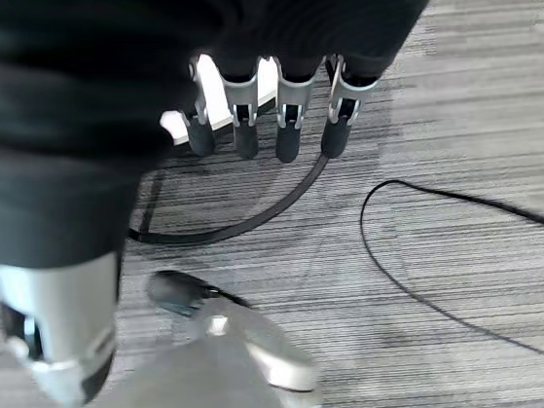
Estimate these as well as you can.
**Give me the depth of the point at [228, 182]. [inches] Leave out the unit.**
22.2

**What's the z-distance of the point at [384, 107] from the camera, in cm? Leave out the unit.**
56.4

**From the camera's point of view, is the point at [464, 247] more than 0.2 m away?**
Yes

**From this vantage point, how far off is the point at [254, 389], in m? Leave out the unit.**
0.174

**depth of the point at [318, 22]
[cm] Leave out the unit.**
7.4

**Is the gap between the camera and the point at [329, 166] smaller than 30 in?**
Yes

